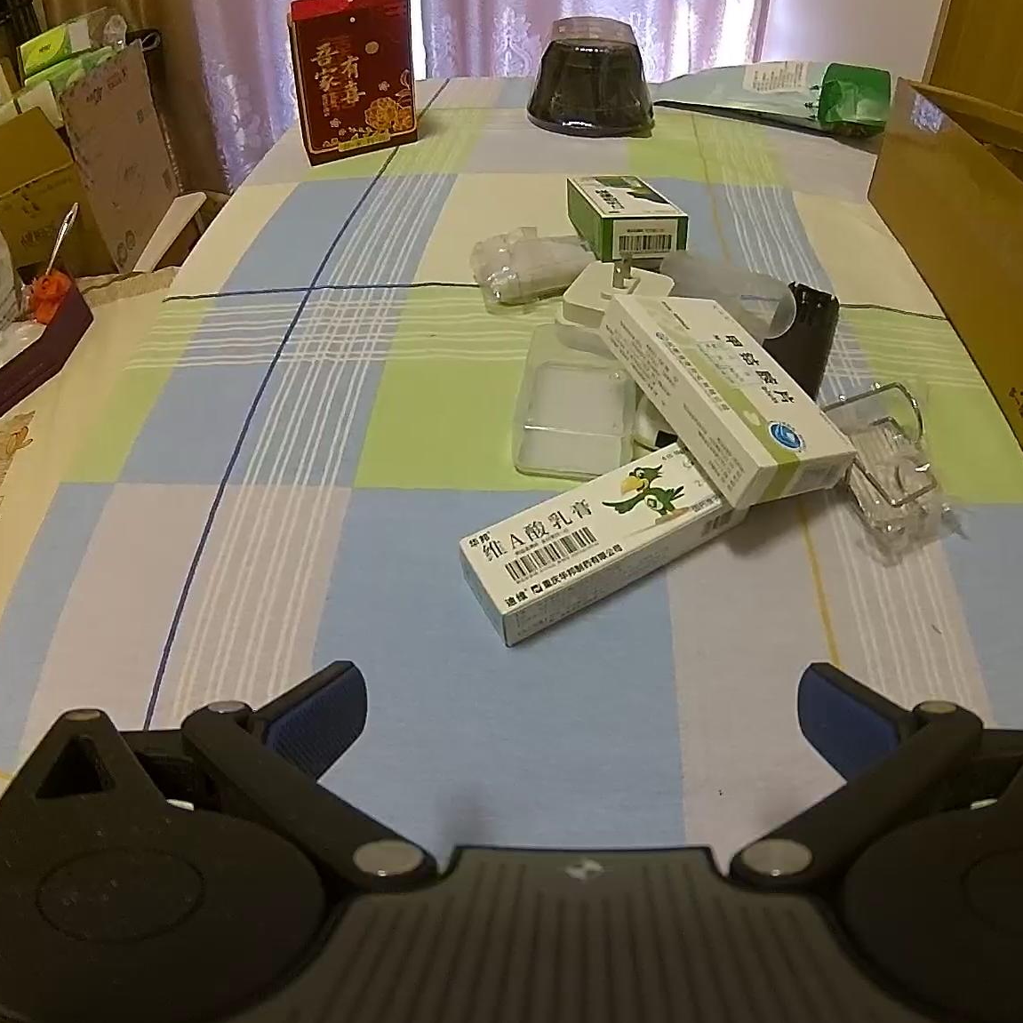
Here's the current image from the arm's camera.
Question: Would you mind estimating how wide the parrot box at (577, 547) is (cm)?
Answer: 4.4 centimeters

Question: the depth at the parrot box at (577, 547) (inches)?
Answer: 10.2 inches

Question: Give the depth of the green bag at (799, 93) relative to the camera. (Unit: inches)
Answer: 23.3 inches

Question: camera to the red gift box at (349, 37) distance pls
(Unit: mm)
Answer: 433 millimeters

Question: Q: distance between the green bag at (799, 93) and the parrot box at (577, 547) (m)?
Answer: 0.617 meters

